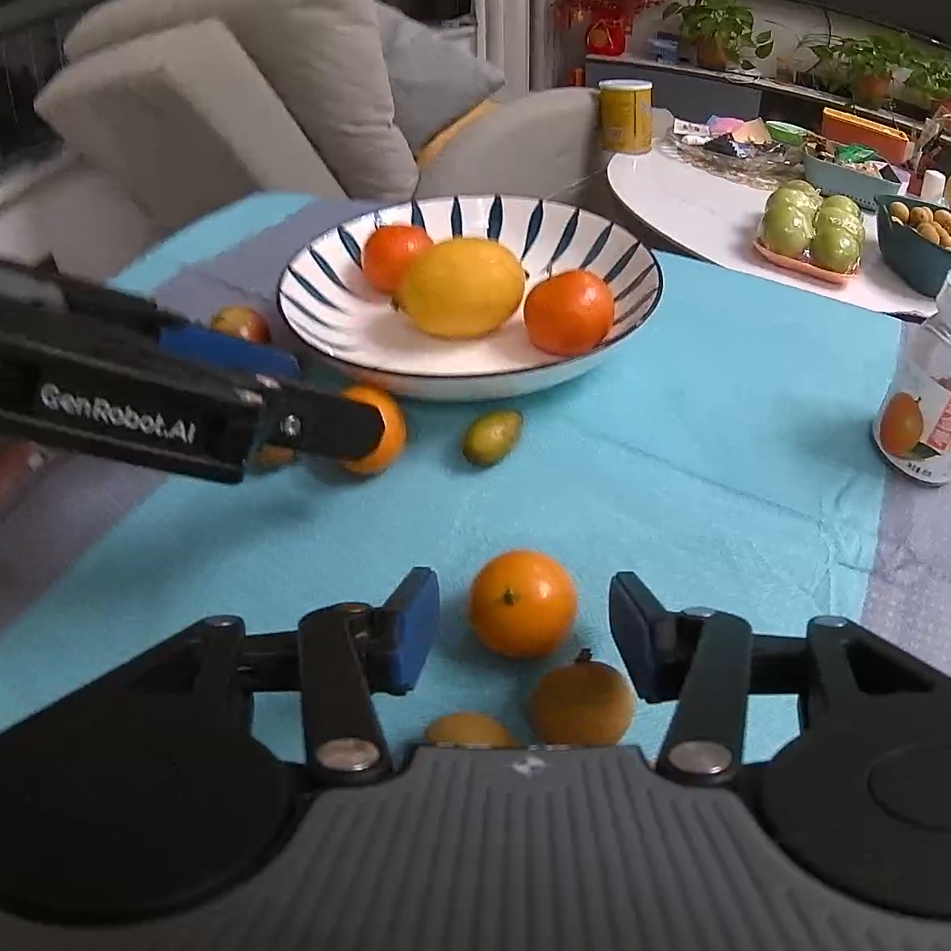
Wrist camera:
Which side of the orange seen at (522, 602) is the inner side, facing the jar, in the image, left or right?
Right.
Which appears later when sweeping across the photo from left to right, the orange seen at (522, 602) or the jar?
The jar.
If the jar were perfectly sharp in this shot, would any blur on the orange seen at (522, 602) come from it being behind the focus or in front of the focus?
In front of the focus.
